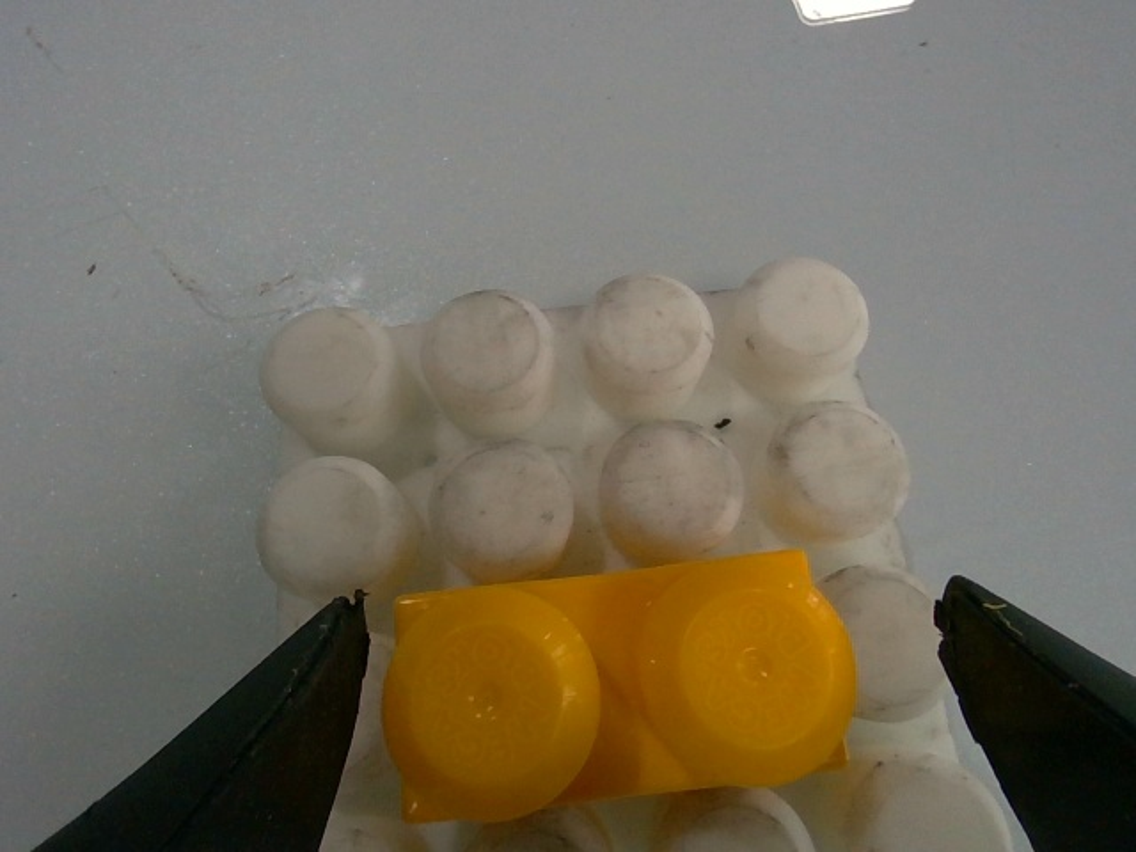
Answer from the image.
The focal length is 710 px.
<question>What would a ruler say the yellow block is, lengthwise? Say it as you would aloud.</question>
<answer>Six centimetres</answer>
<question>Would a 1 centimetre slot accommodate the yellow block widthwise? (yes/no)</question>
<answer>No</answer>
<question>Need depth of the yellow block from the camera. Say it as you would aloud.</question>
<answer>Nine centimetres</answer>
